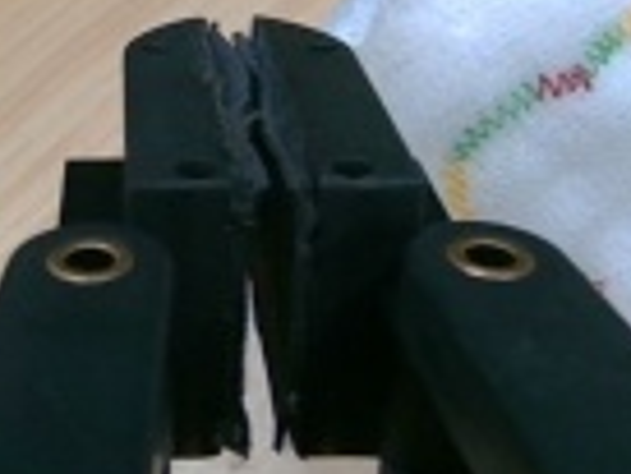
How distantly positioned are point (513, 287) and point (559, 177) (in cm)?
6.1

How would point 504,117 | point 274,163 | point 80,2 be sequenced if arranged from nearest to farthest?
point 274,163 < point 504,117 < point 80,2

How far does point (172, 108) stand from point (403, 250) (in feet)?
0.088

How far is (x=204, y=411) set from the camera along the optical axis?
0.297 ft

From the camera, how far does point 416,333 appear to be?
0.078 m

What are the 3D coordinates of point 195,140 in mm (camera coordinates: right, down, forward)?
(-11, -9, 90)

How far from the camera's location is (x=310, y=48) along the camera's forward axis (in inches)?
4.18

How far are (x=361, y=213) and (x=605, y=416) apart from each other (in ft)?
0.087

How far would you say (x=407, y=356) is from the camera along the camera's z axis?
81 millimetres

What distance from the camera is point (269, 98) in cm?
10.1

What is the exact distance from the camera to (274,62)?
104 mm

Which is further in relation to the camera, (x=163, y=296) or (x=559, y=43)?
(x=559, y=43)

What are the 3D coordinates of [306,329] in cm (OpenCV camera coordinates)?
(-0.1, 0.8, 8.8)

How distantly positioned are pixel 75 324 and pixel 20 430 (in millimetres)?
11

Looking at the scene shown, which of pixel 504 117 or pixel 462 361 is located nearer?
pixel 462 361

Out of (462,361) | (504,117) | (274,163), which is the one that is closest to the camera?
(462,361)

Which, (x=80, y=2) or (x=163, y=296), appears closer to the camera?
(x=163, y=296)

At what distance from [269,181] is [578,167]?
0.057 metres

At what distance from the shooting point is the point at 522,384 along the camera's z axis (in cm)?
6.7

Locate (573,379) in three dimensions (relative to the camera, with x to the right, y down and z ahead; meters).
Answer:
(0.016, 0.009, 0.068)

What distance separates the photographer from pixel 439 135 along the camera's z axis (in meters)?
0.122

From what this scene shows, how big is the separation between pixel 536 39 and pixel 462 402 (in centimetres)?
7.0

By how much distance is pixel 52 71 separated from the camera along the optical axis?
26.9 centimetres
